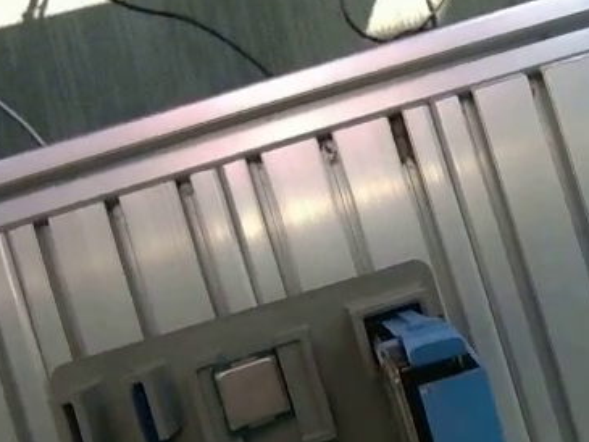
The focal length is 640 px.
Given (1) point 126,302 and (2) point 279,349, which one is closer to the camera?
(2) point 279,349

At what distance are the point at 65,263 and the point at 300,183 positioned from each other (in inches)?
5.27

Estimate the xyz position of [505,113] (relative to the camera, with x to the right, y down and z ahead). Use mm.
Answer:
(116, -59, 344)

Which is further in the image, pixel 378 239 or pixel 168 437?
pixel 378 239

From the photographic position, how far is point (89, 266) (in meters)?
0.36

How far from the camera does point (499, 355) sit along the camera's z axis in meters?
0.33

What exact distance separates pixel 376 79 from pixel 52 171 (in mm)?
182

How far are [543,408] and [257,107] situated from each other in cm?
22.5

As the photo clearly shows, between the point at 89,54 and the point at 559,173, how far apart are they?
1.09 metres

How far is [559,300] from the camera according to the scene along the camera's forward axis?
13.09 inches

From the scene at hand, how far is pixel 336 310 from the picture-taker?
1.087 feet

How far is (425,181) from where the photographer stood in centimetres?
34.4

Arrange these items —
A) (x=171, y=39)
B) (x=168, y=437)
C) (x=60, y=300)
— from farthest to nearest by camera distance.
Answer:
(x=171, y=39) > (x=60, y=300) > (x=168, y=437)

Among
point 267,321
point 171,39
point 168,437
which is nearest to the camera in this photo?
point 168,437

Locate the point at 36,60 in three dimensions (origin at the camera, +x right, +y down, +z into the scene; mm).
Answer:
(-476, -297, 1259)

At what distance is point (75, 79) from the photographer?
1251mm

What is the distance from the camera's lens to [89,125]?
4.077 feet

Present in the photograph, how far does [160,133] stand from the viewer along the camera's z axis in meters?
0.36

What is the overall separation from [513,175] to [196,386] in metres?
0.20

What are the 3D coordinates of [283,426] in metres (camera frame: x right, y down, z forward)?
(-0.006, 0.106, 0.328)

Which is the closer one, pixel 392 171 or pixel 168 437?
pixel 168 437

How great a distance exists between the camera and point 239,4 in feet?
4.06

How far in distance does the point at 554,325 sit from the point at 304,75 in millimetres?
191
